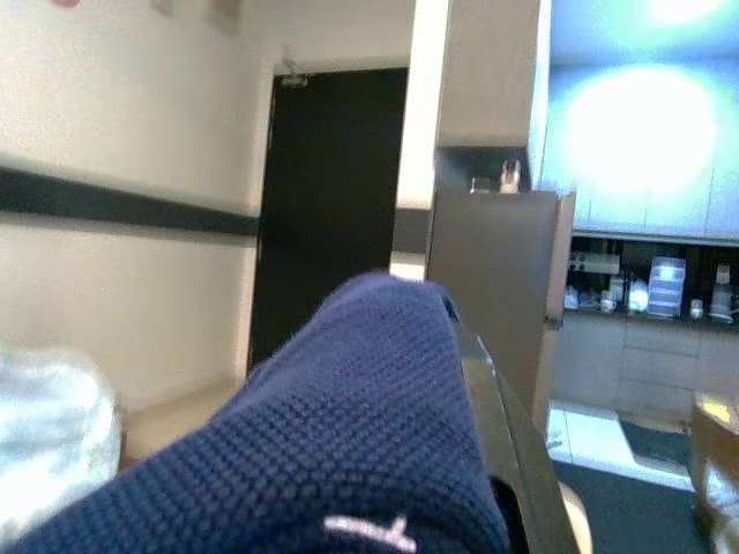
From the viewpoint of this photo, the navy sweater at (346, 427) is 0.057 meters away.
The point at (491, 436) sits 0.068 meters from the camera.
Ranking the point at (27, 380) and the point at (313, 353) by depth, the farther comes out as the point at (27, 380).
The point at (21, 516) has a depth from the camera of 0.309 meters.
